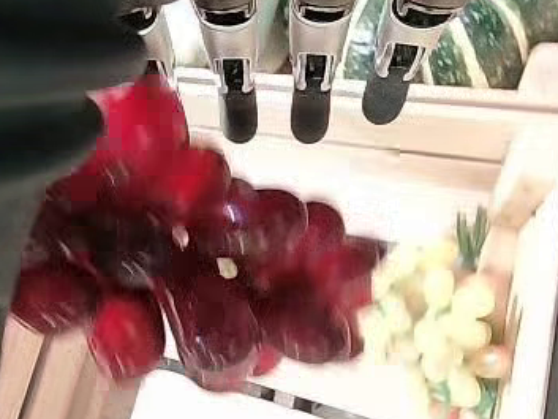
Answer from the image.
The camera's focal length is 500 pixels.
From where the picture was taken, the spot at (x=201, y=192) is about 0.12m away.
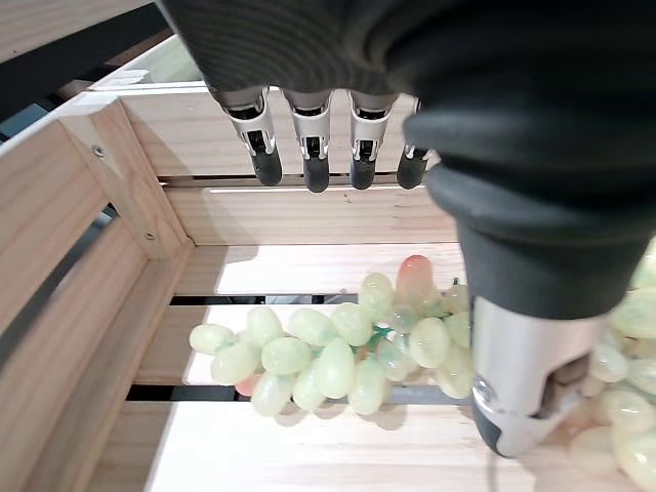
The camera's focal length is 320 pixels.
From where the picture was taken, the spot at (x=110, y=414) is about 0.21m away.
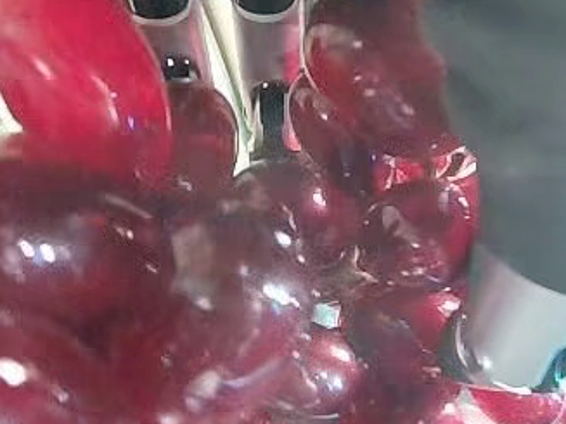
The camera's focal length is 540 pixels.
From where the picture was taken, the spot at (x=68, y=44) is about 0.07m away.
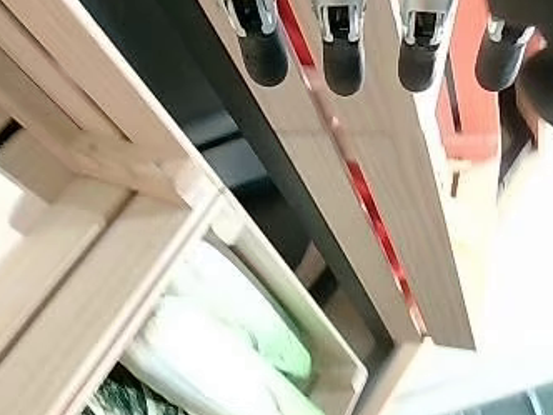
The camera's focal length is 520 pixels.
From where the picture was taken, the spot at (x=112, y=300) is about 0.39m away.
